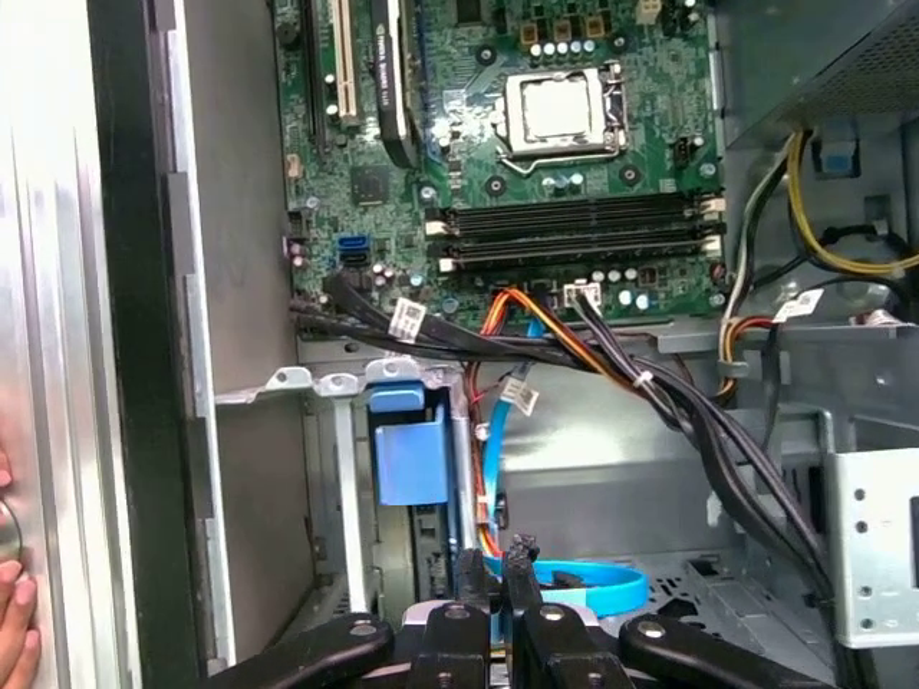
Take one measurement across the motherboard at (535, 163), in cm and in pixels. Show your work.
Physical size ≈ 24.4 cm
Opposite edges: (285, 163), (718, 163)
Size in the image = 718 − 285 = 433 px
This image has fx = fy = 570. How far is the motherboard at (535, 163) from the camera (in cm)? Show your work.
Depth = focal length × physical size ÷ size in the image = 570 × 24.4 ÷ 433 = 32.1 cm
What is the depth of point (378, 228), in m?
0.324
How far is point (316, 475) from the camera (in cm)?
34.0
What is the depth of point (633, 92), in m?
0.317
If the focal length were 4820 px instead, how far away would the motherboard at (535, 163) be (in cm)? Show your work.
Depth = focal length × physical size ÷ size in the image = 4820 × 24.4 ÷ 433 = 271.6 cm
